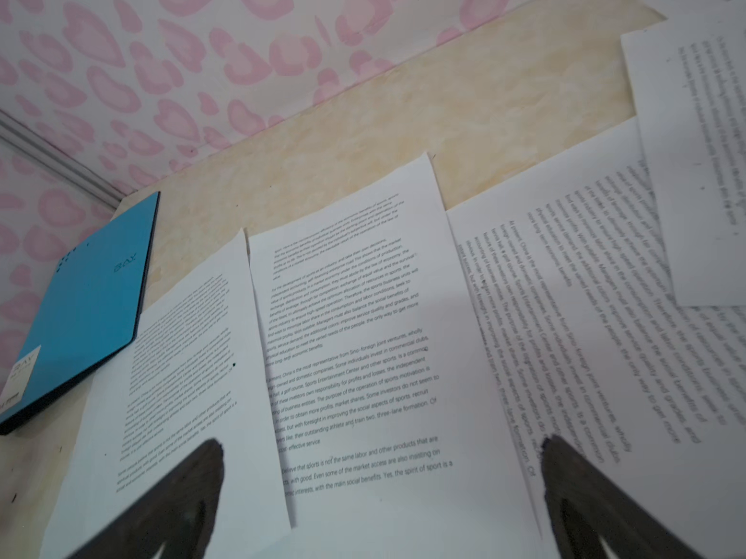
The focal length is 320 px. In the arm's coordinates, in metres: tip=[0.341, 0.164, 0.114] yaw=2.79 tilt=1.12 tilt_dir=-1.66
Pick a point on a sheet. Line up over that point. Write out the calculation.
Sheet: at (403, 473)
Going straight down, the gripper lands at: (467, 475)
Error right in the picture ≈ -0.037 m
Error up in the picture ≈ 0.001 m
Picture right, in the arm's axes = (cos(yaw), sin(yaw)) = (cos(2.79), sin(2.79)) = (-0.939, 0.344)
Picture up, in the arm's axes = (-sin(yaw), cos(yaw)) = (-0.344, -0.939)
Move = error right · picture right + error up · picture up = -0.037 · (-0.939, 0.344) + 0.001 · (-0.344, -0.939) = (0.034, -0.014) m
New position = tip + move = (0.341, 0.164) + (0.034, -0.014) = (0.375, 0.150) m
Distance to move = √(0.034² + (-0.014)²) = 0.037 m
Lined up before the move (within 0.02 m)? 0.037 ≥ 0.02, so no
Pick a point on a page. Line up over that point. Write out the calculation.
Page: at (735, 76)
Going straight down, the gripper lands at: (467, 475)
Error right in the picture ≈ 0.199 m
Error up in the picture ≈ 0.195 m
Picture right, in the arm's axes = (cos(yaw), sin(yaw)) = (cos(2.79), sin(2.79)) = (-0.939, 0.344)
Picture up, in the arm's axes = (-sin(yaw), cos(yaw)) = (-0.344, -0.939)
Move = error right · picture right + error up · picture up = 0.199 · (-0.939, 0.344) + 0.195 · (-0.344, -0.939) = (-0.254, -0.115) m
New position = tip + move = (0.341, 0.164) + (-0.254, -0.115) = (0.087, 0.049) m
Distance to move = √((-0.254)² + (-0.115)²) = 0.279 m
Lined up before the move (within 0.02 m)? 0.279 ≥ 0.02, so no
